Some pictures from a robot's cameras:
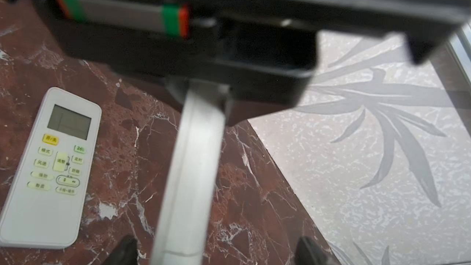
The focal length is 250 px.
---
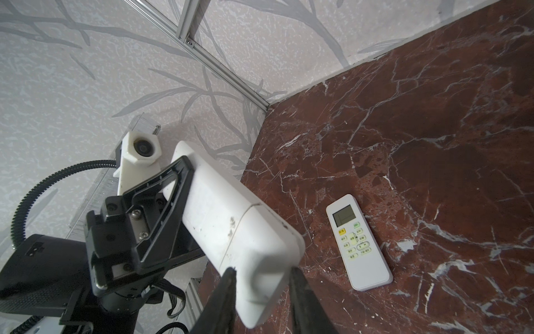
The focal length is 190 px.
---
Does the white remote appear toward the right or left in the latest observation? right
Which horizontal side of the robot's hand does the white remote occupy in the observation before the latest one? left
